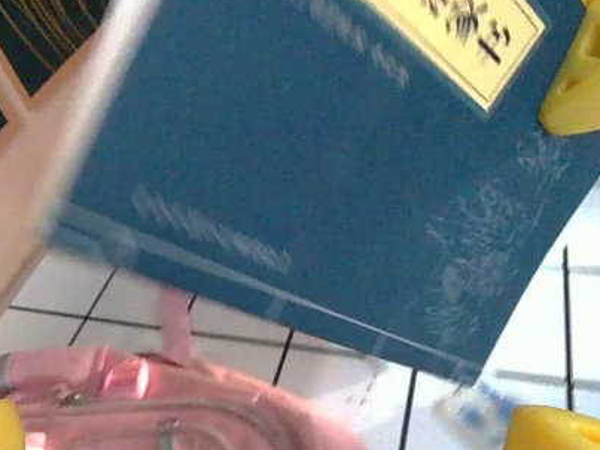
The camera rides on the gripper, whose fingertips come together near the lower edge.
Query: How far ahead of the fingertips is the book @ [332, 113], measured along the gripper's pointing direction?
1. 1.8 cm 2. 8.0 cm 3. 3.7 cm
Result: 2. 8.0 cm
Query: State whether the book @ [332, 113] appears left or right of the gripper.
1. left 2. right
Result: 2. right
